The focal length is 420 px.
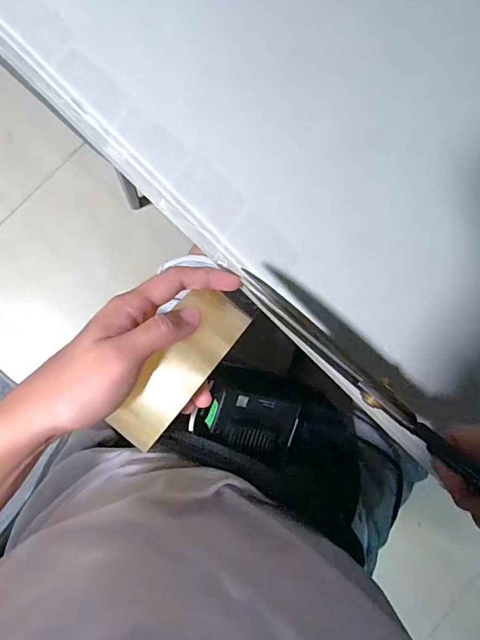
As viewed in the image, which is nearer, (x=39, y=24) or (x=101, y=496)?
(x=39, y=24)

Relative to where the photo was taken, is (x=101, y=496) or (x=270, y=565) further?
(x=101, y=496)

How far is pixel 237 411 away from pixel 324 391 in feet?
0.426

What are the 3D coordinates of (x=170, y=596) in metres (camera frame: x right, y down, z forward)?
(-0.037, 0.146, 0.223)

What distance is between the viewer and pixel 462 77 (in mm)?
313

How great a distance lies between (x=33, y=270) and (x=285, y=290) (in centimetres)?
85.1

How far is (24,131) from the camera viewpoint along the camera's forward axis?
99.2 centimetres

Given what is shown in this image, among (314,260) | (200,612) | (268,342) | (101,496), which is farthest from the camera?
(268,342)

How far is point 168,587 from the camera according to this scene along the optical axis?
22.7 cm

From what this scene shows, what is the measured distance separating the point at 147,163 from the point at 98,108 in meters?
0.046

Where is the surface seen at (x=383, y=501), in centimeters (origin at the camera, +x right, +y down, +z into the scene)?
(16.1, 20.4, 47.3)

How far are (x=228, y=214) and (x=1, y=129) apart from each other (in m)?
0.963

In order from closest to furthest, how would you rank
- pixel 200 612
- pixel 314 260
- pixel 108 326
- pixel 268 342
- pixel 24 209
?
pixel 200 612 → pixel 108 326 → pixel 314 260 → pixel 268 342 → pixel 24 209

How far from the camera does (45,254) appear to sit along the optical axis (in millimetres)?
972

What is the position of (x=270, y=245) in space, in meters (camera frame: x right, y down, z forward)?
(0.022, -0.052, 0.296)

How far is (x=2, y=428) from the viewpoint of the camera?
0.820 ft

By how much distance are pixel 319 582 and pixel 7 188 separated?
1.050 meters

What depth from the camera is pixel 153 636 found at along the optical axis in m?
0.199

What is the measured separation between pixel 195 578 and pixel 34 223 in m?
0.923

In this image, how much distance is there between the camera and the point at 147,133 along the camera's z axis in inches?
11.00

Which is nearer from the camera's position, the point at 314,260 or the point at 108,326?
the point at 108,326

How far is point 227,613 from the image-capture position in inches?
8.94

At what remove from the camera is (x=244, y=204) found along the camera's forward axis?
0.955 feet
